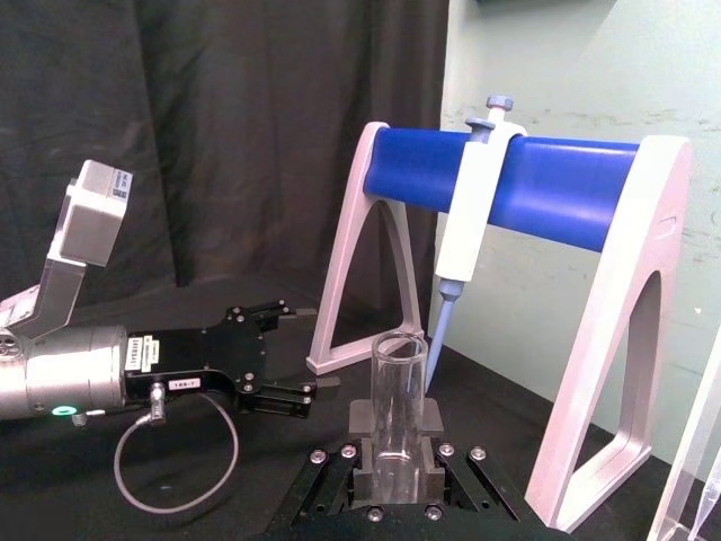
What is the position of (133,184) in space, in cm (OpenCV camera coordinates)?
(-33.3, -12.8, 64.8)

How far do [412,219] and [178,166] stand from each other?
1.459 ft

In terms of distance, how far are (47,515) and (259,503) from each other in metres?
0.157

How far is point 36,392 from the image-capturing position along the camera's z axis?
0.276m

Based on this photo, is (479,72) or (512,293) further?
(512,293)

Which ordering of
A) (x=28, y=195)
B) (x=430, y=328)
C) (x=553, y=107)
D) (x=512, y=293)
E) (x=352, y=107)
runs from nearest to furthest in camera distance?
(x=28, y=195)
(x=553, y=107)
(x=352, y=107)
(x=512, y=293)
(x=430, y=328)

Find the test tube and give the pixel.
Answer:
(398, 389)

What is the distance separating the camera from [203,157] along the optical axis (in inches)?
27.53

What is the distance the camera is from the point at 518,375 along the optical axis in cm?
88.2

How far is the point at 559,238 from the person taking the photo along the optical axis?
0.303 meters

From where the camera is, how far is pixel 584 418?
0.909 ft

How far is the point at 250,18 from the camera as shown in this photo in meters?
0.668

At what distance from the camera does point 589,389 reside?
274 mm

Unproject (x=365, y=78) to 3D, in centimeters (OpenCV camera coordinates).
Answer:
(1.0, -34.1, 78.1)

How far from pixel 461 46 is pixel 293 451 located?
0.740m

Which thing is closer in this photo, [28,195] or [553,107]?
[28,195]

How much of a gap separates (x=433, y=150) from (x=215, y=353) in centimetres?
25.0

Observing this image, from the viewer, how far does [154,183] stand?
2.190 ft
